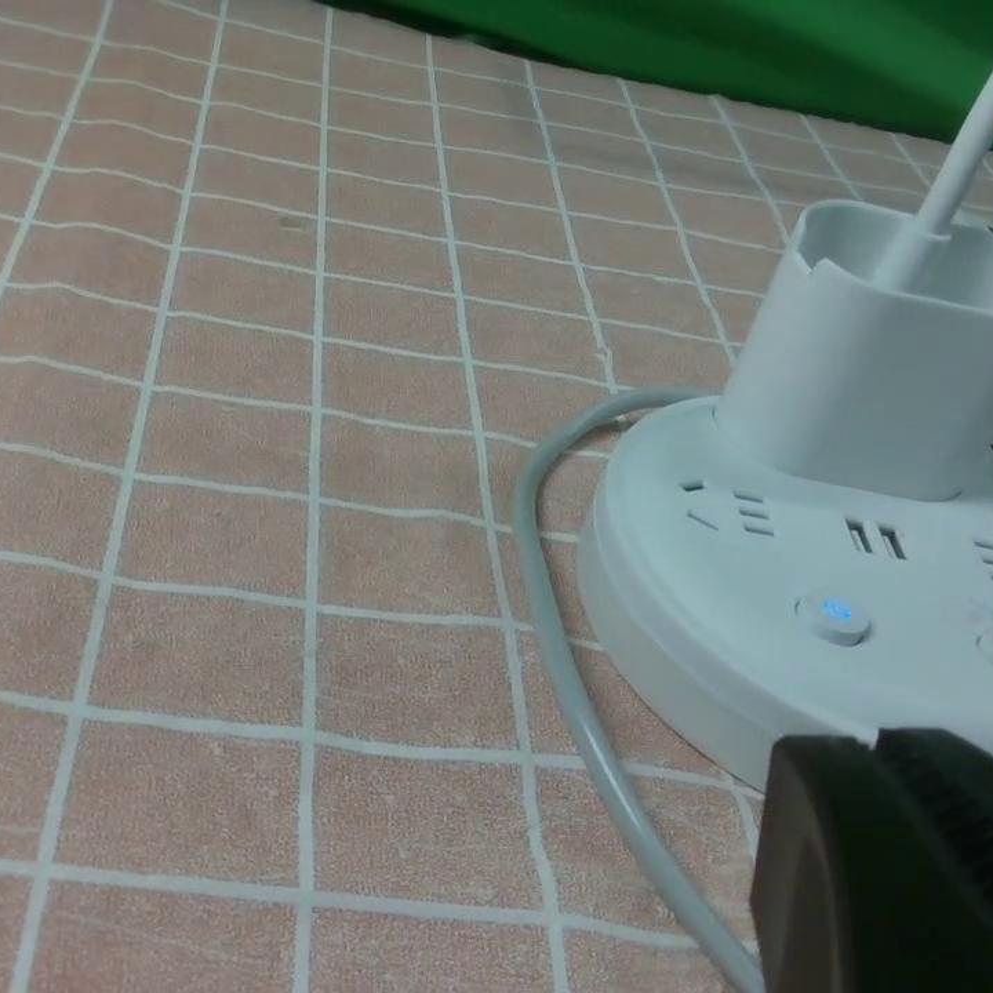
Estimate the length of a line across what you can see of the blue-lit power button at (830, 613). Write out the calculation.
Actual size ≈ 1.6 cm
Endpoints: (808, 591), (859, 642)
Size in pixels = √((859 − 808)² + (642 − 591)²) = 72 px
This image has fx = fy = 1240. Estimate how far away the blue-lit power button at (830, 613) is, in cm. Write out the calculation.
Distance from the camera = focal length × actual size ÷ size in pixels = 1240 × 1.6 ÷ 72 = 27.6 cm
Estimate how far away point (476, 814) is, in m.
0.26
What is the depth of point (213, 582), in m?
0.30
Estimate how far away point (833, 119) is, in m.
0.64
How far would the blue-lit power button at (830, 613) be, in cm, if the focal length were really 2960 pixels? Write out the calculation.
Distance from the camera = focal length × actual size ÷ size in pixels = 2960 × 1.6 ÷ 72 = 65.8 cm
